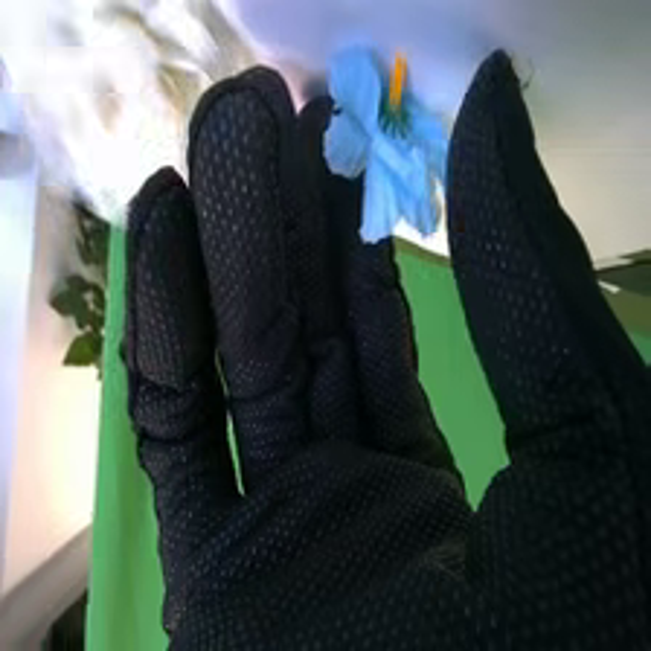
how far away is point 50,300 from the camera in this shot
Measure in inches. about 82.5 in
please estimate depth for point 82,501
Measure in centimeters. about 262.1 cm
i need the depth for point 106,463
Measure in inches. about 28.6 in
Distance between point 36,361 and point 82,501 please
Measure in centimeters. about 87.3 cm
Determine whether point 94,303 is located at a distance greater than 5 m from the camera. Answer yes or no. no
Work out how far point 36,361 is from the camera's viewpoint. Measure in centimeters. about 207.4 cm
